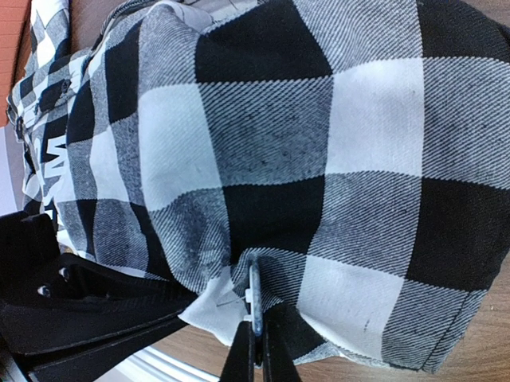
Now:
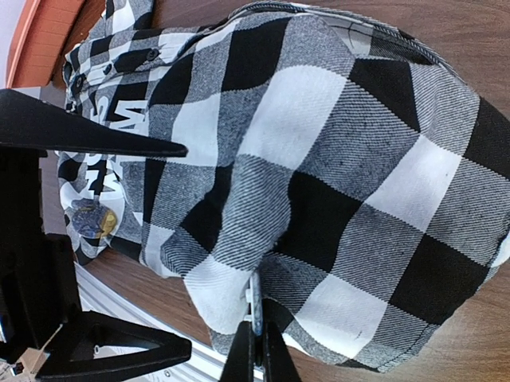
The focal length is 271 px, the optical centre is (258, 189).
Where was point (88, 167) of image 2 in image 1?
[44, 207]
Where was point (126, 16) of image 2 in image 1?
[47, 47]
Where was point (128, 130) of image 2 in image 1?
[59, 168]
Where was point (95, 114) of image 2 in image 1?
[34, 156]
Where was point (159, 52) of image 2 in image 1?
[71, 82]
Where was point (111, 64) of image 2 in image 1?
[37, 102]
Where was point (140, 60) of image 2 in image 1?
[57, 94]
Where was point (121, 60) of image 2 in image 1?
[43, 98]
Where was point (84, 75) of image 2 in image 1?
[21, 117]
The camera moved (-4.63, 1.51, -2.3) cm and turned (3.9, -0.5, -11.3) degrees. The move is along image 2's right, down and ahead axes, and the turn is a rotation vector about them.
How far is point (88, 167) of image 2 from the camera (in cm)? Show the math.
Same point in image 1: (44, 207)
Lens distortion: too large to triangulate
Depth ~ 25.9 cm
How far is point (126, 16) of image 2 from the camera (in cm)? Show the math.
Same point in image 1: (47, 47)
Lens distortion: too large to triangulate
Depth ~ 24.8 cm
